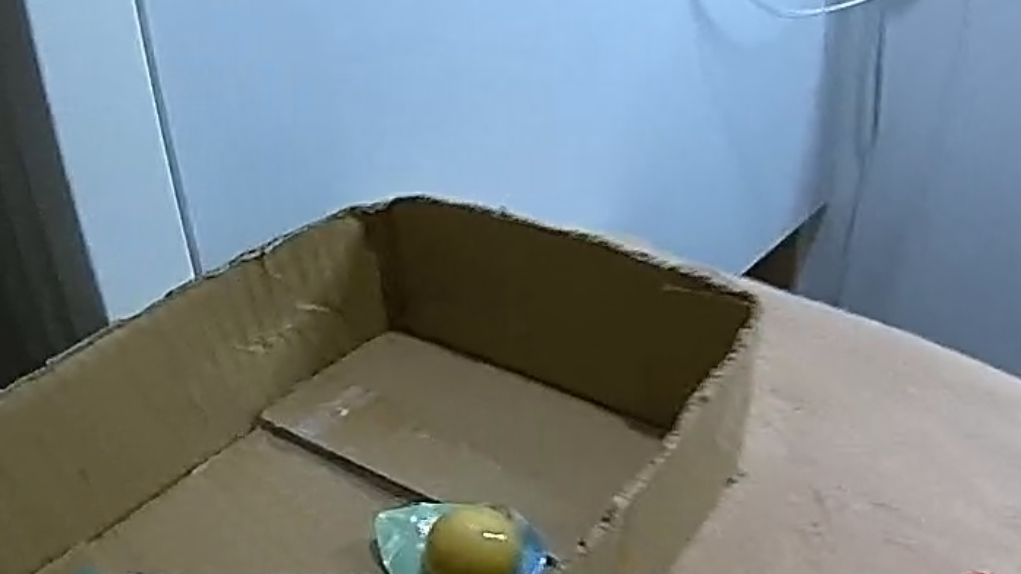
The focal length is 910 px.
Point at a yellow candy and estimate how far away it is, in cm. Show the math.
Position in the image: (473, 551)
Endpoints: (424, 553), (522, 553)
Span in the image = 522 - 424 = 98 px
Real span ≈ 2.8 cm
Depth = focal length * real span / span in the image = 910 * 2.8 / 98 = 26.0 cm
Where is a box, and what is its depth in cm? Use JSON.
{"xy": [407, 352], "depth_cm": 36.1}
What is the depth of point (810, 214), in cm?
74.7
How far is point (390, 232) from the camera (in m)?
0.35
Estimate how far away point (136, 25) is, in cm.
25.1
